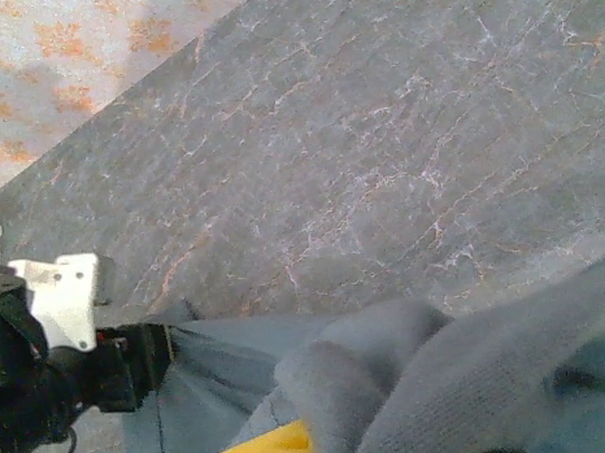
- Of the spot at pixel (99, 196) and the spot at pixel (557, 221), is the latter farther from the camera? Yes or no?
- no
- Depth order question: does the spot at pixel (136, 175) come after the spot at pixel (288, 70) going away from the camera? Yes or no?
- yes
- I want the one farther from the camera, the spot at pixel (384, 142) or the spot at pixel (281, 72).
- the spot at pixel (281, 72)
- Camera distance of the spot at pixel (91, 122)?
- about 69.2cm
